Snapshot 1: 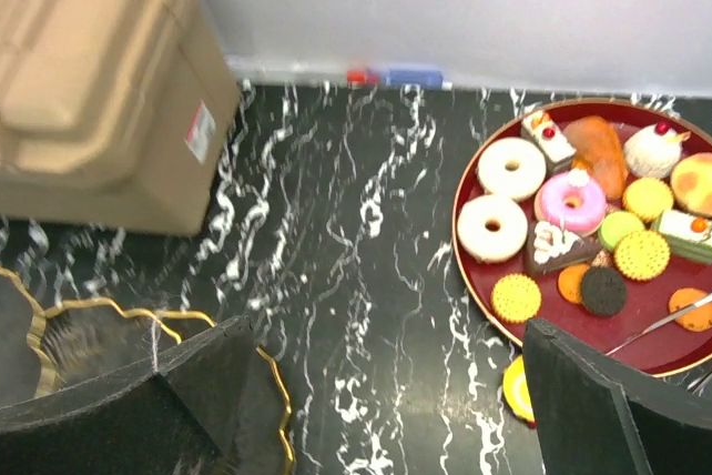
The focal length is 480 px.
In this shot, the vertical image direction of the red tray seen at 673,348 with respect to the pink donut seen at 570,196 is down.
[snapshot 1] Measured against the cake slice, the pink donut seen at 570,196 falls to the left in the image.
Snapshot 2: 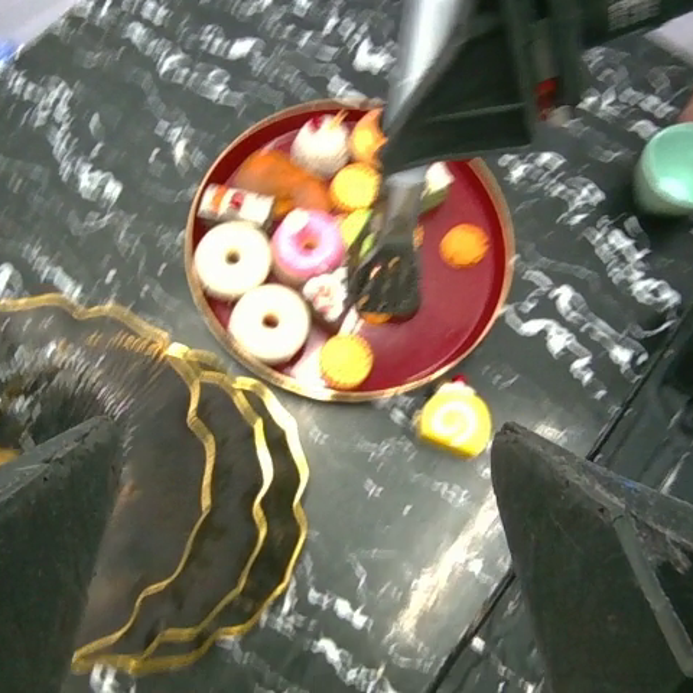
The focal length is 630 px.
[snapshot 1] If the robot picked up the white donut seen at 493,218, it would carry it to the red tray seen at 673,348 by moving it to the right in the frame.
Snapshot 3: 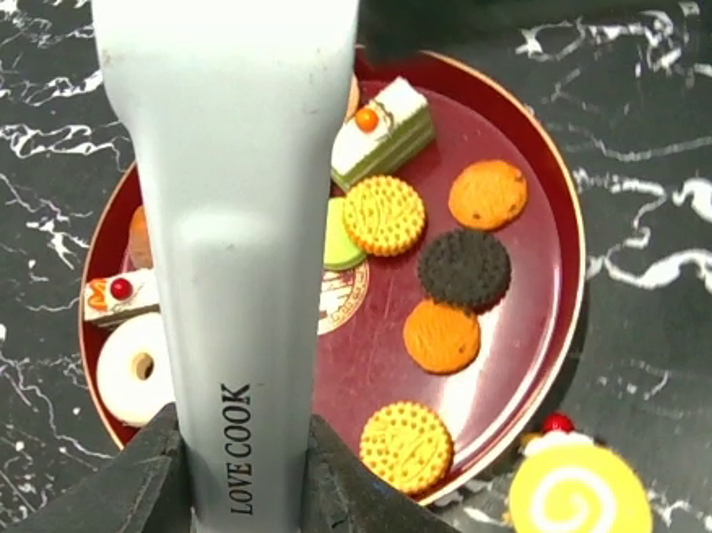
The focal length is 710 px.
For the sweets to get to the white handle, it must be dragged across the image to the left.
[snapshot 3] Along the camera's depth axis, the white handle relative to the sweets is closer.
